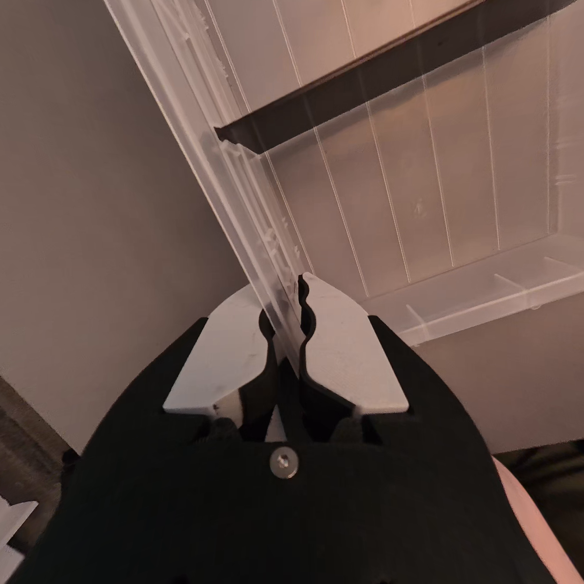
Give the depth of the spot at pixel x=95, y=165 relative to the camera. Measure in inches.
6.6 inches

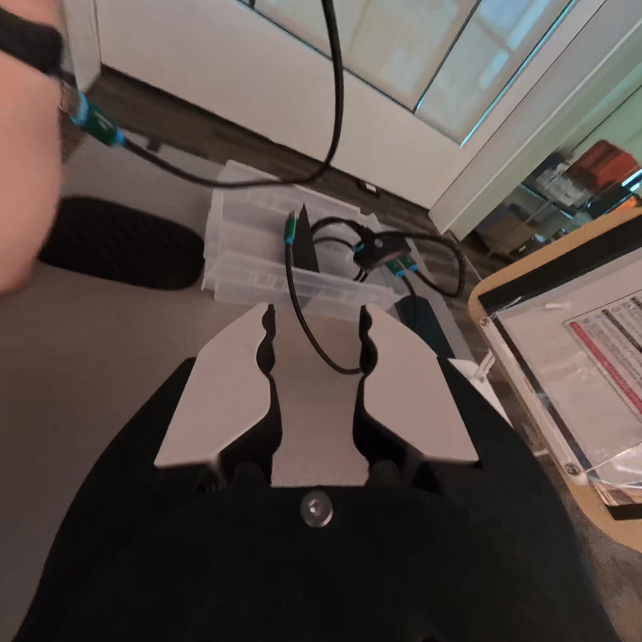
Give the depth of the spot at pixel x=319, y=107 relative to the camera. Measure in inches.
93.8 inches

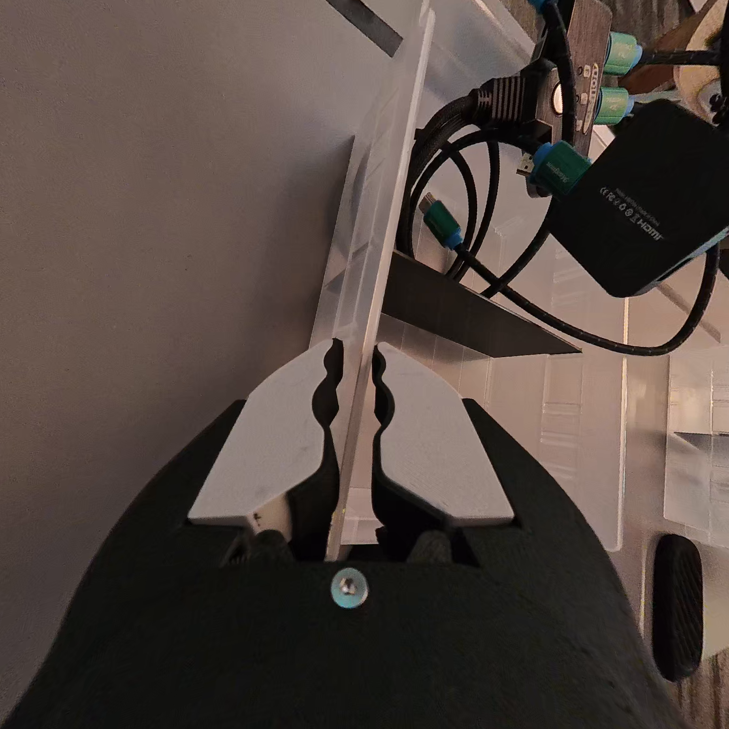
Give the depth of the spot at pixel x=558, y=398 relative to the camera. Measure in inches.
10.4 inches

